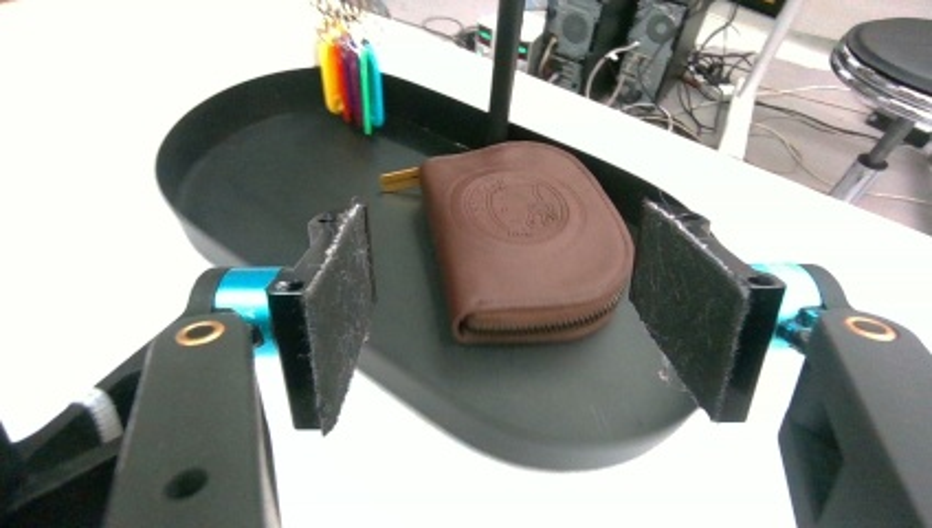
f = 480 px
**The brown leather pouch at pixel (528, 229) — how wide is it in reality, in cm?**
8.5

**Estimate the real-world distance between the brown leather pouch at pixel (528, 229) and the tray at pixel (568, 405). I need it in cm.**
7.7

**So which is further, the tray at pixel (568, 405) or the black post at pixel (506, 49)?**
black post

